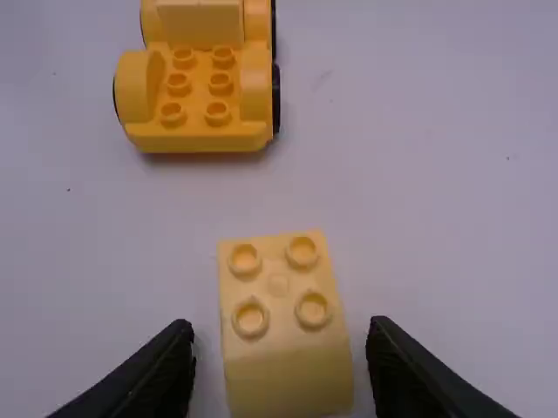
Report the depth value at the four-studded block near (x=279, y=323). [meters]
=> about 0.088 m
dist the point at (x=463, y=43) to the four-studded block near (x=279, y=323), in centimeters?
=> about 17.7 cm
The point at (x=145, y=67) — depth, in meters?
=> about 0.121 m
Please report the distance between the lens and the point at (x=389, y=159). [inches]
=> about 5.5 in
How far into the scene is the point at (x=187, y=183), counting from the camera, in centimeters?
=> about 13.4 cm
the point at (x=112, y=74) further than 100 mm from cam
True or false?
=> true
